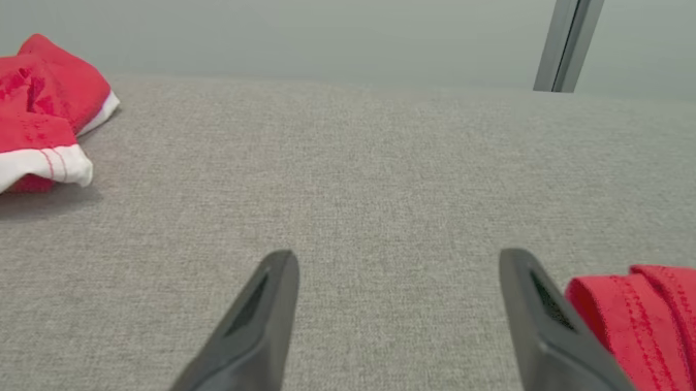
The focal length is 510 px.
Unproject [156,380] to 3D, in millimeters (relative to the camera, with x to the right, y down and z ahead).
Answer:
(-62, 60, 166)

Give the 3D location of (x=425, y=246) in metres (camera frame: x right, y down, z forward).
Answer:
(0.034, 0.023, 0.219)

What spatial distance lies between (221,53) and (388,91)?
14.45 inches

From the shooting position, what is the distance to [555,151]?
0.979 feet

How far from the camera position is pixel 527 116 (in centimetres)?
34.7

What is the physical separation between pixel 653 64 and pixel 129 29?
0.705 metres

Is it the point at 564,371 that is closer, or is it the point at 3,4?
the point at 564,371

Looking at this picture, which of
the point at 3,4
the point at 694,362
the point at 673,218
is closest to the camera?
the point at 694,362

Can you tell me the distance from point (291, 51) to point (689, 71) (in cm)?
56.9

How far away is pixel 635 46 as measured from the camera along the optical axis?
0.672m

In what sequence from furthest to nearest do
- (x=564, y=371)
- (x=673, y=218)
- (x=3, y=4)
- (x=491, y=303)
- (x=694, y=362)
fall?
(x=3, y=4) > (x=673, y=218) > (x=491, y=303) > (x=694, y=362) > (x=564, y=371)

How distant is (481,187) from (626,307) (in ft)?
0.364

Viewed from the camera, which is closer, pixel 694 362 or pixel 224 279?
pixel 694 362

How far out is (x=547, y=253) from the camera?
0.709 ft

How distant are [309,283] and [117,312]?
0.227 ft

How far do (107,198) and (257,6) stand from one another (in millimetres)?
463

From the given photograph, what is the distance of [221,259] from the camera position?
8.33 inches

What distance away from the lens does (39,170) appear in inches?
8.75

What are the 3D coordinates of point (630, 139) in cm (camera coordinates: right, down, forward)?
(18.8, -3.8, 31.8)

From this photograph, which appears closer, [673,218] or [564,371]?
[564,371]

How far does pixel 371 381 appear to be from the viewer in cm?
16.4

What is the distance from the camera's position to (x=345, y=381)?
0.164 m

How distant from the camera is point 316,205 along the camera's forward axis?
243mm
